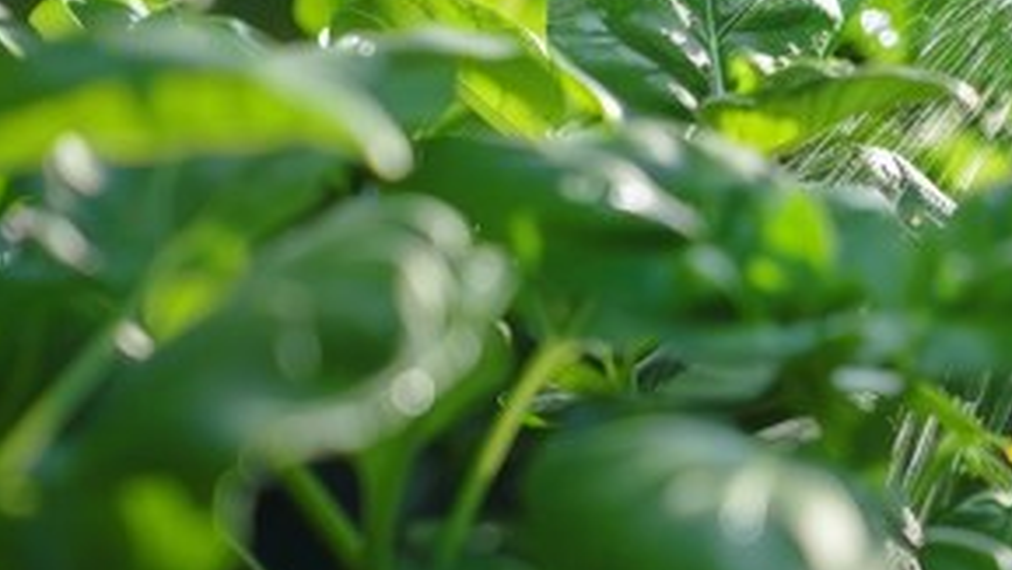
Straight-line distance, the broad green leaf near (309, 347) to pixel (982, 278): 0.120 metres.
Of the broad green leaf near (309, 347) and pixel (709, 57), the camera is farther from pixel (709, 57).
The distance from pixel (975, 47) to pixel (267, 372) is 0.347 metres.
